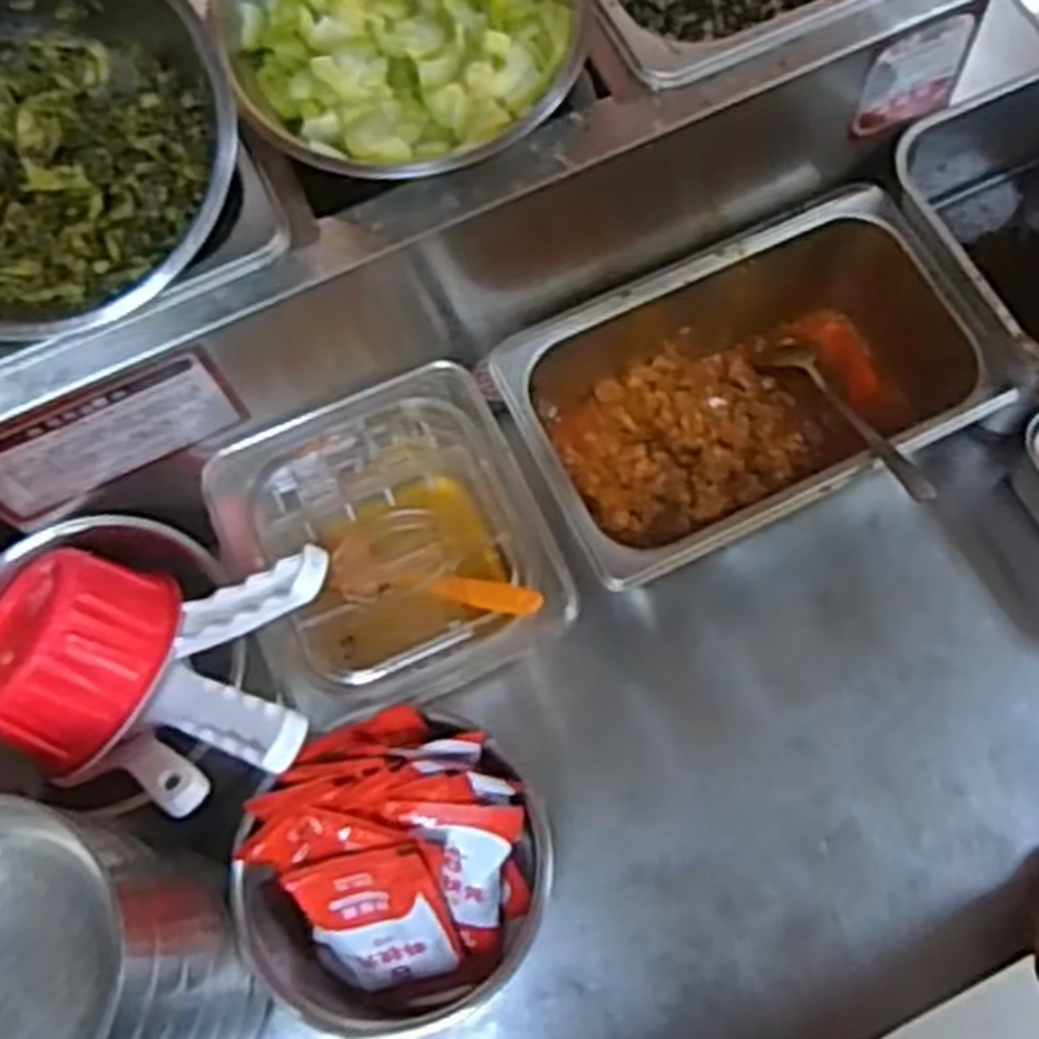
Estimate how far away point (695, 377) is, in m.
0.65
